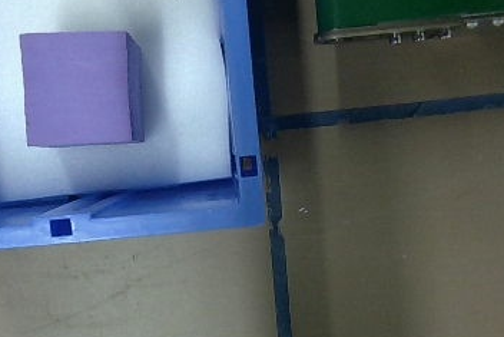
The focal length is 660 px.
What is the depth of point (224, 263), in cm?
47.0
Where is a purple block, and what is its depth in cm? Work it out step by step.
Position in the image: (80, 75)
Edge pixels: (80, 31), (84, 143)
Apparent span = sqrt((84 - 80)^2 + (143 - 31)^2) = 112 px
Physical span: about 6.0 cm
Depth = focal length * physical span / apparent span = 660 * 6.0 / 112 = 35.4 cm
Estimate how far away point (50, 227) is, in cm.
32.6
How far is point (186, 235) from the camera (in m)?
0.467
